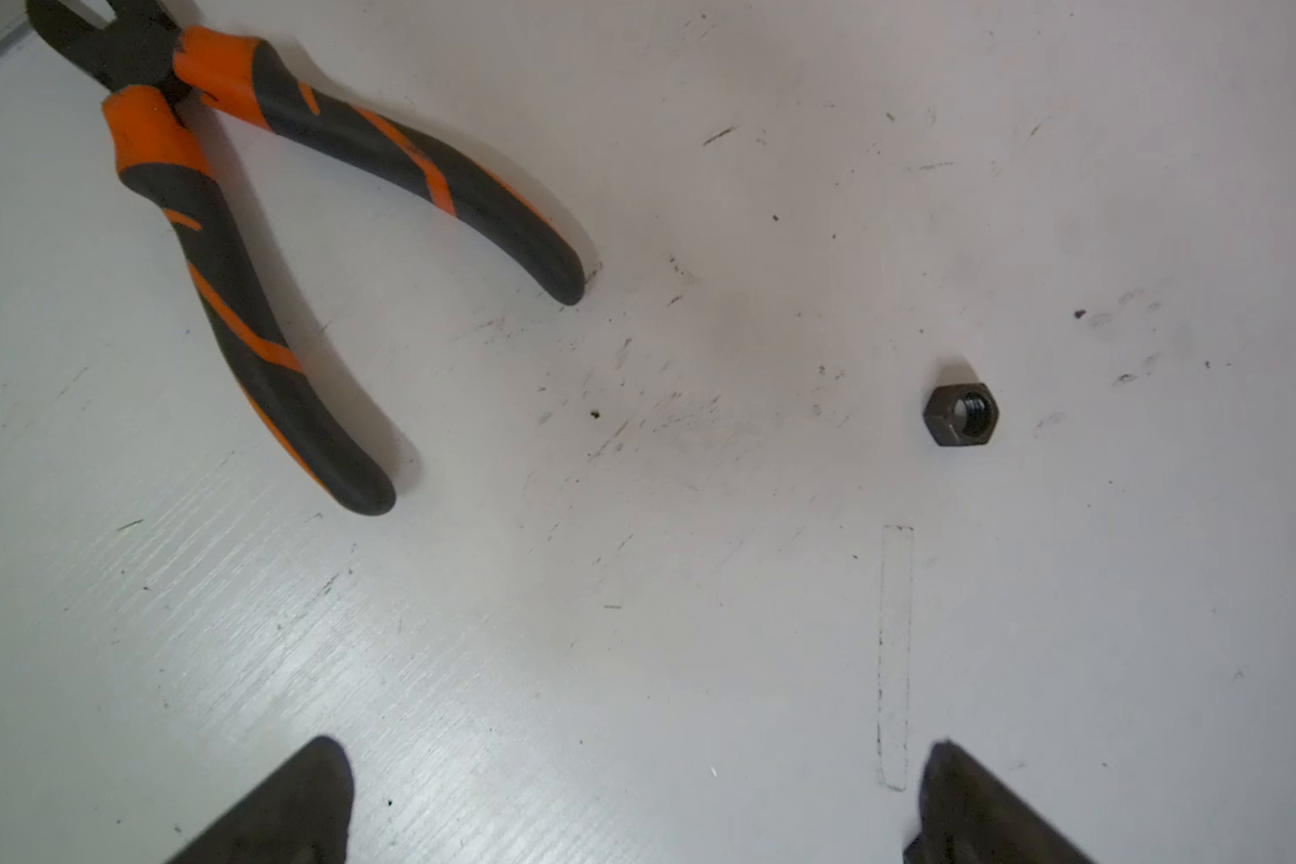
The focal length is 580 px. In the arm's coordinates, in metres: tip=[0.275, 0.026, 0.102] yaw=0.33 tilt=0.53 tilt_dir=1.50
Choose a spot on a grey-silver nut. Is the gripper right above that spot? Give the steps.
Grey-silver nut: at (963, 412)
Where the gripper would land: (565, 625)
Gap right in the image: about 0.137 m
Gap up in the image: about 0.065 m
Image right, in the arm's axes = (cos(yaw), sin(yaw)) = (cos(0.33), sin(0.33)) = (0.946, 0.324)
Image up, in the arm's axes = (-sin(yaw), cos(yaw)) = (-0.324, 0.946)
Move = gap right * image right + gap up * image up = 0.137 * (0.946, 0.324) + 0.065 * (-0.324, 0.946) = (0.109, 0.106) m
Goal = tip + move = (0.275, 0.026) + (0.109, 0.106) = (0.384, 0.132) m
Length of the move = sqrt(0.109^2 + 0.106^2) = 0.152 m
Lined up (within 0.02 m)? 0.152 >= 0.02, so no
